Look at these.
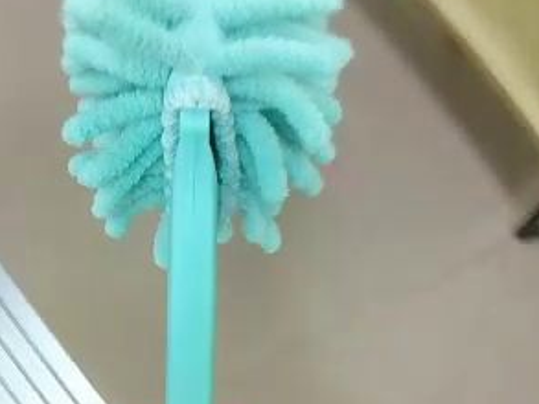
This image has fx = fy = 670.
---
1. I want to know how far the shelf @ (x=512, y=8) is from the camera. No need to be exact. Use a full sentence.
The shelf @ (x=512, y=8) appears at a camera distance of 443 mm.
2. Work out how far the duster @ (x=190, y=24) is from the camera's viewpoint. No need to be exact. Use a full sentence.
Looking through the camera, the duster @ (x=190, y=24) is about 127 mm away.
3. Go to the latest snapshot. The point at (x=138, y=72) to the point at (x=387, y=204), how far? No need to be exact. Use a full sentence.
The distance of the point at (x=138, y=72) from the point at (x=387, y=204) is about 487 mm.
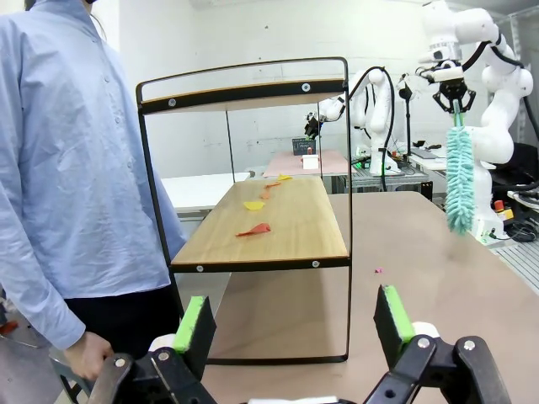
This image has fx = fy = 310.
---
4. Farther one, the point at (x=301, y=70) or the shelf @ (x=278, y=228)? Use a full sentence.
Measured from the camera, the farther of the point at (x=301, y=70) and the shelf @ (x=278, y=228) is the point at (x=301, y=70).
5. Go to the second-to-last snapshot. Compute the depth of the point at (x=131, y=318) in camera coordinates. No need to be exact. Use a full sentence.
The point at (x=131, y=318) sits 586 mm from the camera.
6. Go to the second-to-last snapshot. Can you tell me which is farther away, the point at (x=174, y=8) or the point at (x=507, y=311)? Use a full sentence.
Ranking the point at (x=174, y=8) and the point at (x=507, y=311) by depth, the farther comes out as the point at (x=507, y=311).
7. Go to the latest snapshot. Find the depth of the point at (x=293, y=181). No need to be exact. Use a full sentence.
The point at (x=293, y=181) sits 654 mm from the camera.
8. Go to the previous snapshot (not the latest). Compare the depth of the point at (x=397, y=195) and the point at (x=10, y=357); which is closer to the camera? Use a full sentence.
Between the point at (x=397, y=195) and the point at (x=10, y=357), the one that comes first in depth is the point at (x=397, y=195).
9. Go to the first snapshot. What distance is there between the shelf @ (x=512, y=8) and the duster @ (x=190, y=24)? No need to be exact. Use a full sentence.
Measured point to point, the shelf @ (x=512, y=8) and the duster @ (x=190, y=24) are 384 mm apart.
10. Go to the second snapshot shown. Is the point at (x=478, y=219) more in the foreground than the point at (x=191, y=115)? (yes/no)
yes
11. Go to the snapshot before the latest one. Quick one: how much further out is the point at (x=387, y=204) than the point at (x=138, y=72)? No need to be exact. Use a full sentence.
The front-to-back separation from the point at (x=138, y=72) back to the point at (x=387, y=204) is 468 mm.
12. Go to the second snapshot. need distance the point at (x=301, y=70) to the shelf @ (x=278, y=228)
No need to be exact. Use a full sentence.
The direct distance between the point at (x=301, y=70) and the shelf @ (x=278, y=228) works out to 3334 mm.
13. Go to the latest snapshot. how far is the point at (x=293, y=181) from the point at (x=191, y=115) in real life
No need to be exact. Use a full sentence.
A string stretched from the point at (x=191, y=115) to the point at (x=293, y=181) would measure 2713 mm.
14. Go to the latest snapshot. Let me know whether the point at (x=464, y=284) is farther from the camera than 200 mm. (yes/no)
yes
